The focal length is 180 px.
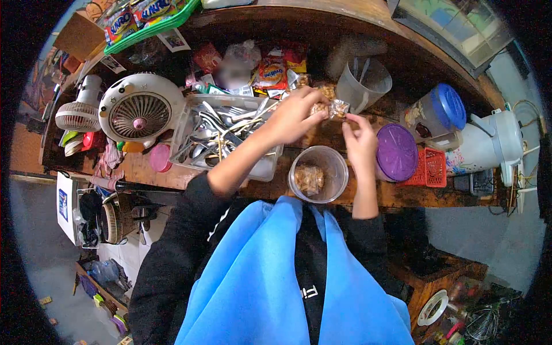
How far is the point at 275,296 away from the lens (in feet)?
0.555

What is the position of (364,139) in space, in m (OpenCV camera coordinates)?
(0.157, -0.072, 0.302)

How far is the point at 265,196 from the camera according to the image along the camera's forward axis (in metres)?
0.470

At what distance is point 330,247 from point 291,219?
82 millimetres

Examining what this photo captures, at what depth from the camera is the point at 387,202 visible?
0.475 meters

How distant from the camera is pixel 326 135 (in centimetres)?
47.8

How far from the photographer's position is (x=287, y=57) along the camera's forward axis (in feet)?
1.406

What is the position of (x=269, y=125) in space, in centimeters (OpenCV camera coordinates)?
(-1.8, -8.6, 28.0)

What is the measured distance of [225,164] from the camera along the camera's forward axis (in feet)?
0.927

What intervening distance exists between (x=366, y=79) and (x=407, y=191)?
369 mm

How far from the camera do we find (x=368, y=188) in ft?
1.038

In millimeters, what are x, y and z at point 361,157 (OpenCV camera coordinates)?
(150, -38, 303)

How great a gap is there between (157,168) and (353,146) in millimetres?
560

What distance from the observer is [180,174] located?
0.475 metres

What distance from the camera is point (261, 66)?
0.422 metres
